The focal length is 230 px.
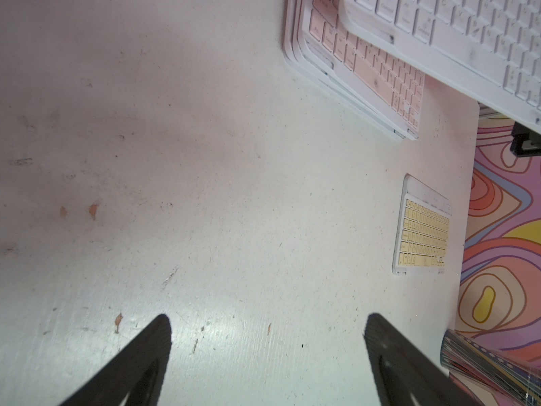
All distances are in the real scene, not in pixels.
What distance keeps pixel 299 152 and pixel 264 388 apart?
0.674 feet

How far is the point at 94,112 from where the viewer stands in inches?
4.68

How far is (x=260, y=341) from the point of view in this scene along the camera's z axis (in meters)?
0.20

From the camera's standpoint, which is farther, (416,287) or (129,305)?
(416,287)

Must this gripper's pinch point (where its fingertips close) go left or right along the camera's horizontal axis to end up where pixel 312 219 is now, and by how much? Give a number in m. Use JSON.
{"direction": "right", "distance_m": 0.044}

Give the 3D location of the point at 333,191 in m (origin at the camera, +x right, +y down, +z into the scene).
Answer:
(0.069, -0.012, 0.250)

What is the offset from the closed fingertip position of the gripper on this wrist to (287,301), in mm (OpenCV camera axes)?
(18, 39, 122)

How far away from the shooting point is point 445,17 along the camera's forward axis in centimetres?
18.0

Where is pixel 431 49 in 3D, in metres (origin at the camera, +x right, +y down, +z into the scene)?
(0.126, -0.113, 0.178)

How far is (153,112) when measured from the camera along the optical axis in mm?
136

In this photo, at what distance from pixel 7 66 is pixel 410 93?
1.197ft

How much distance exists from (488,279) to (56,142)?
34.26 inches

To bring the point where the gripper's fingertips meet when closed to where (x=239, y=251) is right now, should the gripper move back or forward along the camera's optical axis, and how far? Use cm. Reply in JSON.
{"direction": "forward", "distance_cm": 8.5}

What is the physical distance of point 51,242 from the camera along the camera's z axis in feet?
0.37

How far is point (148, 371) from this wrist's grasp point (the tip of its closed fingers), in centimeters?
4.5

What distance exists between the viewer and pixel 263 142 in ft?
0.62

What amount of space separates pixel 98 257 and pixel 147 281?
3.1 centimetres

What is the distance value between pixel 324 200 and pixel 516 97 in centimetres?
18.2

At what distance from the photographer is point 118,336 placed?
13.3cm

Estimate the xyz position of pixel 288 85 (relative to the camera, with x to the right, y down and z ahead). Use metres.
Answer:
(0.016, -0.098, 0.202)

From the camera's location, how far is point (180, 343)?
0.513 feet

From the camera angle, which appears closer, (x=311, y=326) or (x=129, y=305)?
(x=129, y=305)

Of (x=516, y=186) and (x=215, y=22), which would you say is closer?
(x=215, y=22)

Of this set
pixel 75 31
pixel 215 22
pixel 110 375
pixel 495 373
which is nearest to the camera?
pixel 110 375

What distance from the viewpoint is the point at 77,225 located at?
0.12 m

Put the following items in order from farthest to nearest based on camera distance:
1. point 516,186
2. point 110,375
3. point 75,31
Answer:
point 516,186 → point 75,31 → point 110,375

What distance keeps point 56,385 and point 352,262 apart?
10.62 inches
